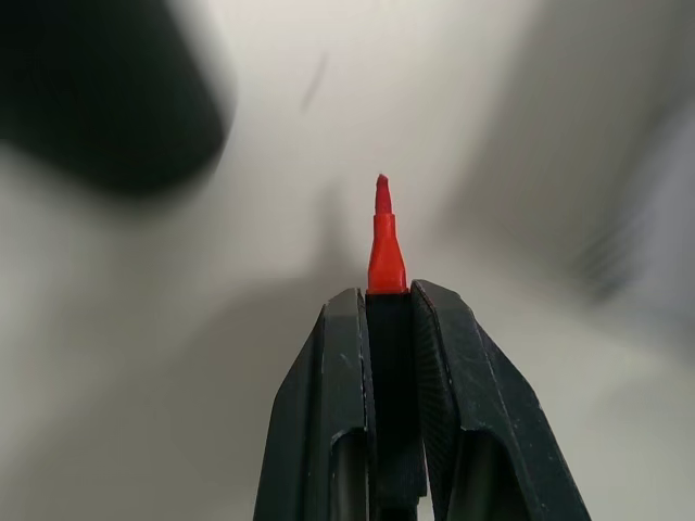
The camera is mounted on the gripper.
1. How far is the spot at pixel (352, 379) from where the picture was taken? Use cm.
Approximately 6.6 centimetres.
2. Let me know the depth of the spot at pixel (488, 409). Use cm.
It's roughly 6.1 centimetres from the lens.
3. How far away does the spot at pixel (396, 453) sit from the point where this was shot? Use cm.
Roughly 8.2 centimetres.
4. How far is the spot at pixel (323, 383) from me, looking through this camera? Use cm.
Looks like 6.5 centimetres.
